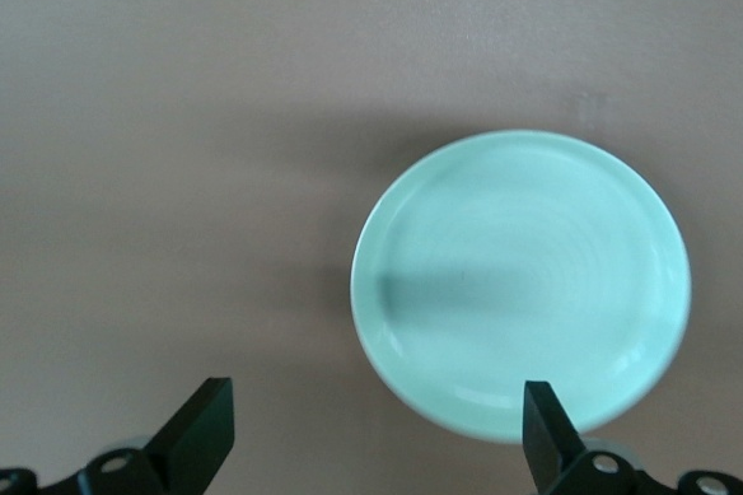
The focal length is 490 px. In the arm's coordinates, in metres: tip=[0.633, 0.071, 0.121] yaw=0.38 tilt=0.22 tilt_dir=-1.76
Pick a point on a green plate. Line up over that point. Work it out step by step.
Green plate: pixel (518, 257)
Going straight down, the gripper lands at: (418, 253)
Gap right in the picture: about 0.056 m
Gap up in the picture: about -0.002 m
Picture right, in the arm's axes = (cos(yaw), sin(yaw)) = (cos(0.38), sin(0.38)) = (0.929, 0.371)
Picture up, in the arm's axes = (-sin(yaw), cos(yaw)) = (-0.371, 0.929)
Move = gap right * picture right + gap up * picture up = 0.056 * (0.929, 0.371) + (-0.002) * (-0.371, 0.929) = (0.053, 0.019) m
Target = tip + move = (0.633, 0.071) + (0.053, 0.019) = (0.686, 0.090) m
Length of the move = sqrt(0.053^2 + 0.019^2) = 0.056 m
Lined up before moving (within 0.02 m)? 0.056 >= 0.02, so no
